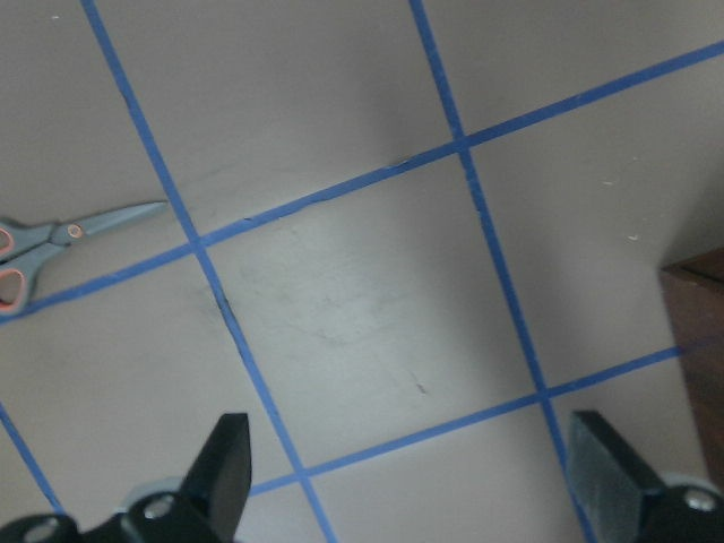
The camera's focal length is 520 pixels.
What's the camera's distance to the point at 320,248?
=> 17.7 inches
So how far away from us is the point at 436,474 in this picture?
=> 19.3 inches
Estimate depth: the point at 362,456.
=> 19.2 inches
